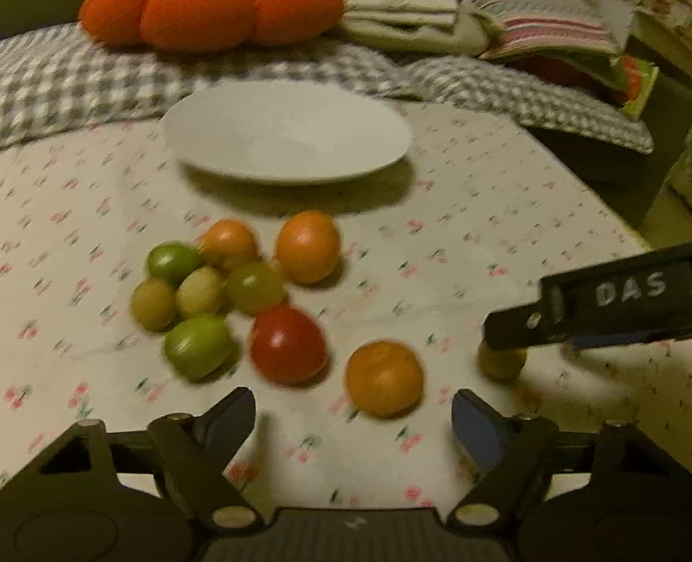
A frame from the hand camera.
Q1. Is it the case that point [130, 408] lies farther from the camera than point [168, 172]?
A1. no

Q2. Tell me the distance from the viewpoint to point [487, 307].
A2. ~25.4 centimeters

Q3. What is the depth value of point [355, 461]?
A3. ~16.9 centimeters

